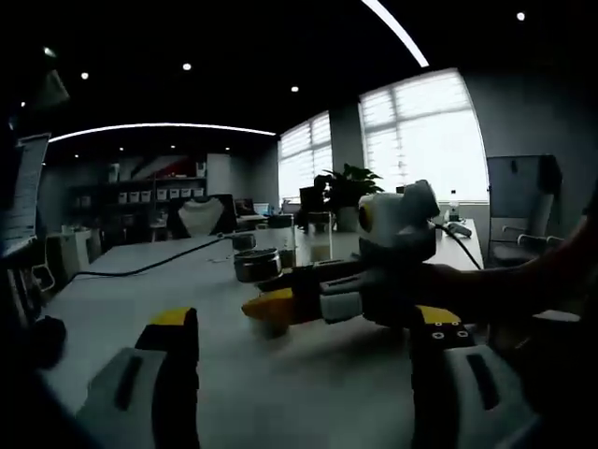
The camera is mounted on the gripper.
Prompt: Guess how far point (336, 231) is from the lens. [m] Return JSON.
Response: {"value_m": 1.06}

Prompt: Out of point (306, 243) and point (266, 204), which one is the farther away? Return JSON.
Response: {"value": "point (266, 204)"}

Prompt: Not the pixel distance, the real one: how far is point (249, 322) from point (306, 243) in m? Return JSON.
Response: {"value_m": 0.53}

Prompt: Camera distance of point (249, 322) in m? Return JSON.
Response: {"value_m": 0.21}

Prompt: Tell me the distance between the camera and point (474, 212). [m] Return JSON.
Response: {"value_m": 1.57}

Prompt: Less than 4 m between the lens and point (409, 100)? Return JSON.
Response: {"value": true}

